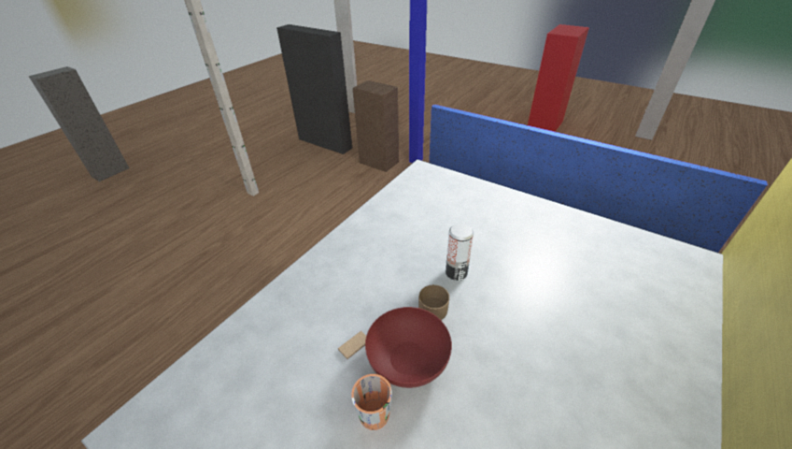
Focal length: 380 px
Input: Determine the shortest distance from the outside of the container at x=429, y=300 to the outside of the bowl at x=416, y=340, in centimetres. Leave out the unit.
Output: 1.7
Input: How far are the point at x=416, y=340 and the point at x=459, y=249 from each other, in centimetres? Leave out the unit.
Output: 20.8
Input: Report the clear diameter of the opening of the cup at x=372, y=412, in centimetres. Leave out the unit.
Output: 5.8
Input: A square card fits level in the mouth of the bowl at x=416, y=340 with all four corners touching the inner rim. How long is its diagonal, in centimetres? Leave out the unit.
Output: 15.5
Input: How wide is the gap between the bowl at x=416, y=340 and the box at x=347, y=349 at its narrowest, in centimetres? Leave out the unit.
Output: 2.3
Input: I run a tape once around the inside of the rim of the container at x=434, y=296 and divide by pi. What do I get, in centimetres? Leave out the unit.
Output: 6.1
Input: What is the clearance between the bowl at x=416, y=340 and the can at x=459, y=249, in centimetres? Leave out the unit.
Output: 14.3
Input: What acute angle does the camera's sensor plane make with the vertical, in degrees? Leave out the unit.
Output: 40
